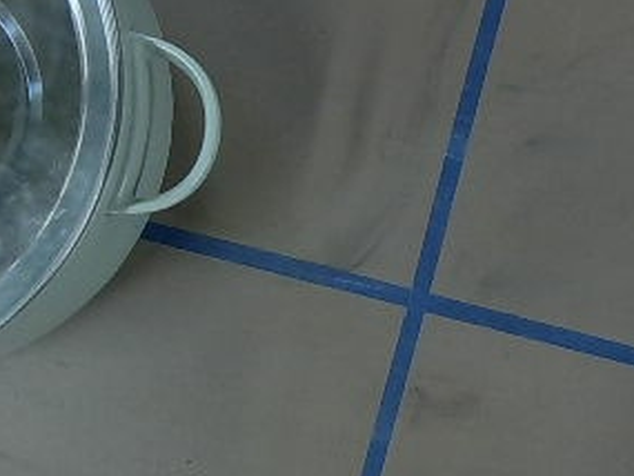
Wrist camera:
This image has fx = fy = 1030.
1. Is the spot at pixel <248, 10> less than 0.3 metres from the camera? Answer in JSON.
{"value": false}
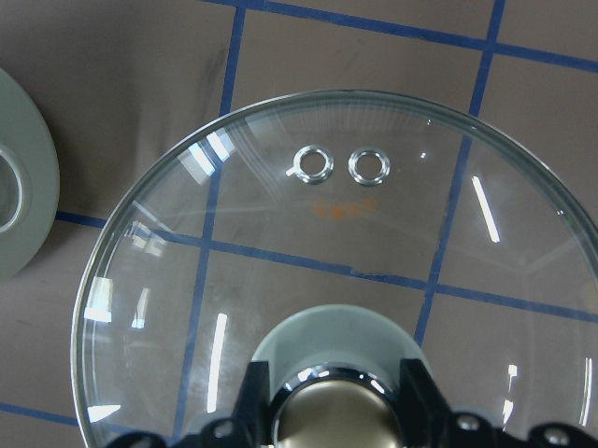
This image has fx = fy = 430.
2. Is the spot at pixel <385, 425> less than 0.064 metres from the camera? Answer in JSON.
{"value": false}
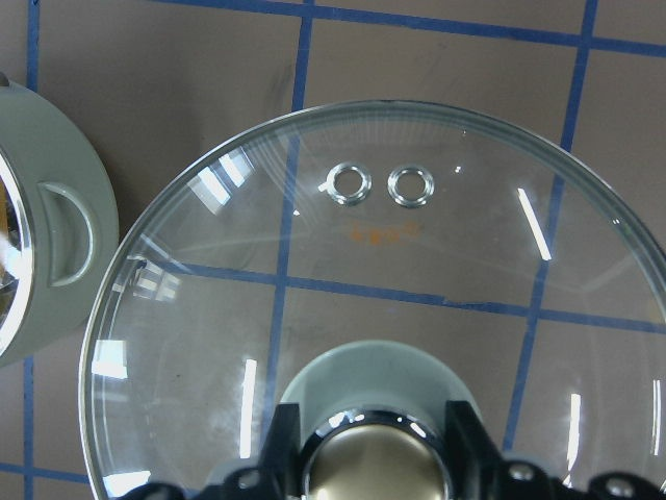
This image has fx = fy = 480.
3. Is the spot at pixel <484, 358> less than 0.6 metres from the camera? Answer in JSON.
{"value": true}
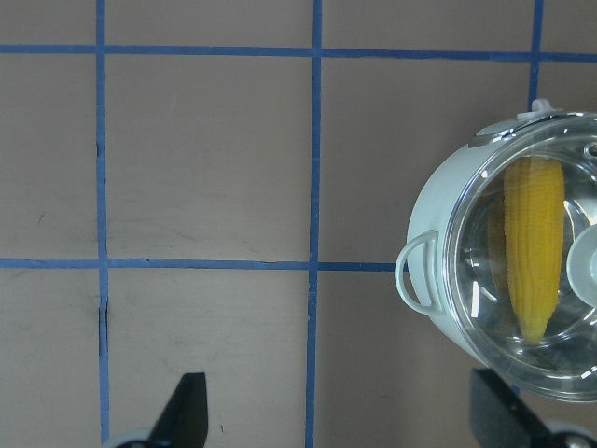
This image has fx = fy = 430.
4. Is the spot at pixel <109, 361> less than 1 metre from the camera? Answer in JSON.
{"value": true}
